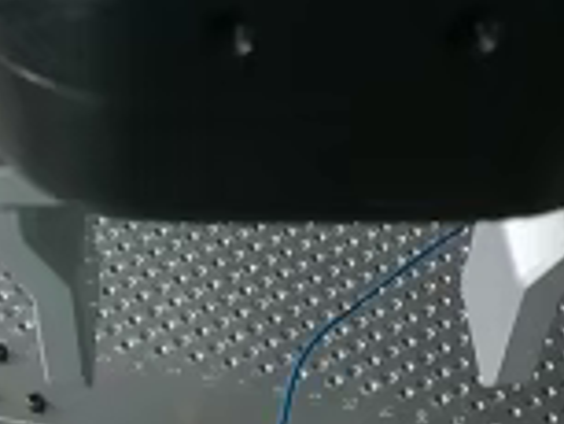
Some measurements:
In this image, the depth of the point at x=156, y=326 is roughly 0.64 meters.
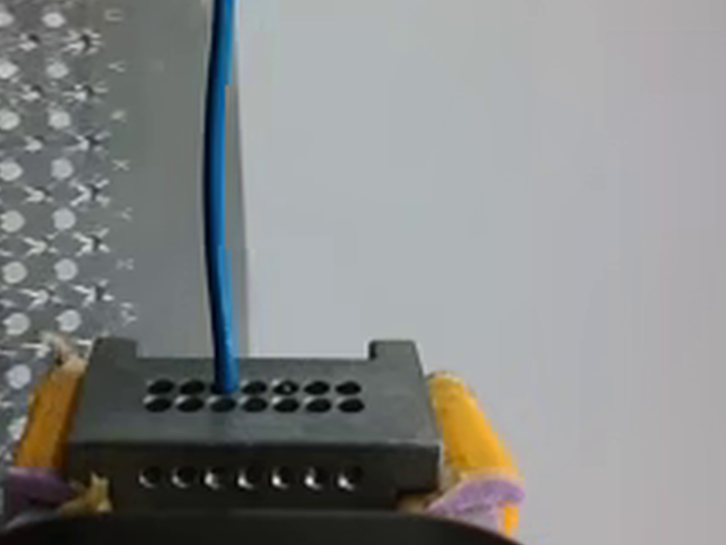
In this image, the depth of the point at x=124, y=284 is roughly 0.40 meters.
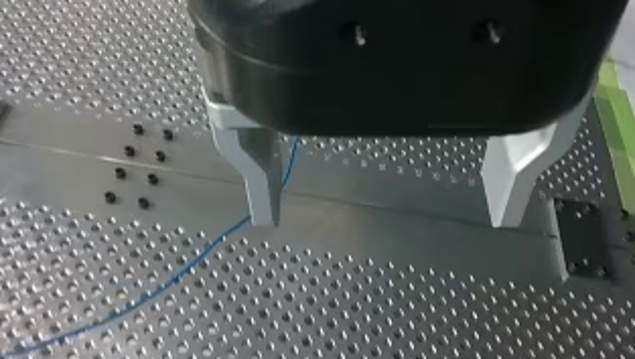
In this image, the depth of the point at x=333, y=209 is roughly 0.61 meters.
